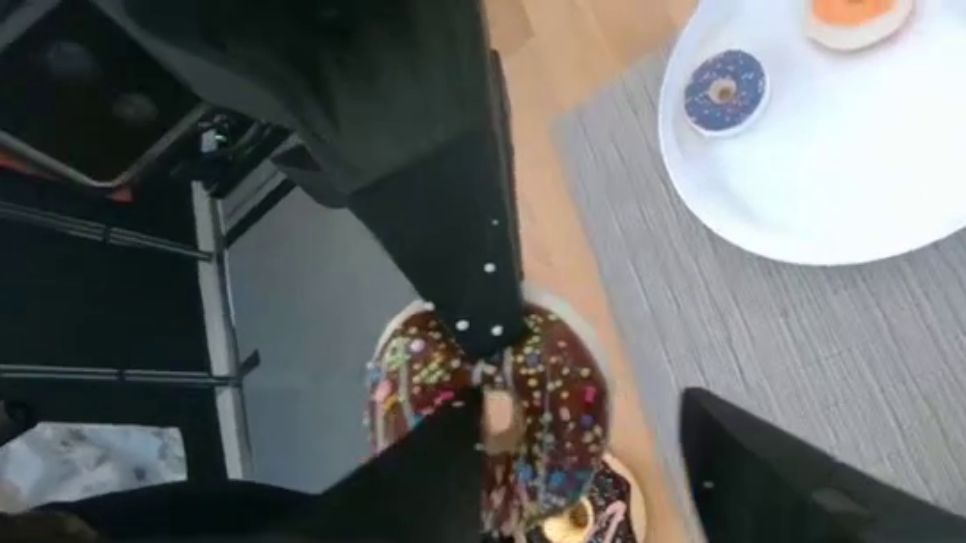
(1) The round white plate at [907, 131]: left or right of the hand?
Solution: right
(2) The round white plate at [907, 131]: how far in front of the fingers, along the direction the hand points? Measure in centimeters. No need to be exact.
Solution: 21
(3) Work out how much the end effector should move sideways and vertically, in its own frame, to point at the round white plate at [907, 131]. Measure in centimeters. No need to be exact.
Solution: right: 18 and up: 4
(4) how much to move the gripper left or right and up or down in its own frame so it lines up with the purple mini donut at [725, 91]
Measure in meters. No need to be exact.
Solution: right: 0.10 and up: 0.06
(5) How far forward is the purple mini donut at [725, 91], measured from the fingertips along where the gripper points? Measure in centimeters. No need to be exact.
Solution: 26
